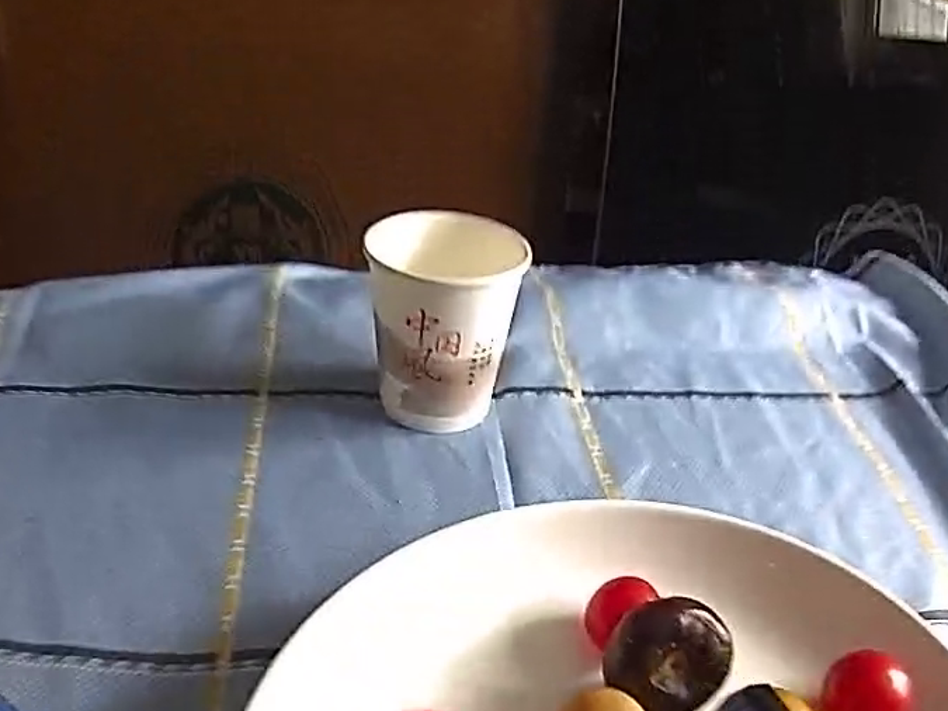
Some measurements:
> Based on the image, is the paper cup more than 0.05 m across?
yes
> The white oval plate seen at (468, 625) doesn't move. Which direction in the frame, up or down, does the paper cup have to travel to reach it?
down
